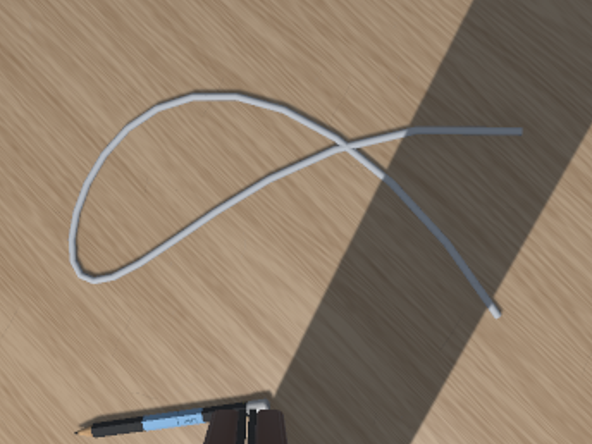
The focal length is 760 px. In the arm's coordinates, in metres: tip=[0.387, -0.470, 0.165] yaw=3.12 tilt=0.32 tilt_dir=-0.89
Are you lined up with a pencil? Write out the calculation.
Pencil: pixel (166, 420)
Spot straight below the gripper: (351, 281)
Gap right in the picture ≈ -0.098 m
Gap up in the picture ≈ -0.075 m
Picture right, in the arm's axes = (cos(yaw), sin(yaw)) = (cos(3.12), sin(3.12)) = (-1.000, 0.022)
Picture up, in the arm's axes = (-sin(yaw), cos(yaw)) = (-0.022, -1.000)
Move = gap right · picture right + gap up · picture up = -0.098 · (-1.000, 0.022) + (-0.075) · (-0.022, -1.000) = (0.100, 0.073) m
Target = tip + move = (0.387, -0.470) + (0.100, 0.073) = (0.487, -0.397) m
Length of the move = √(0.100² + 0.073²) = 0.124 m
Lined up (within 0.02 m)? 0.124 ≥ 0.02, so no
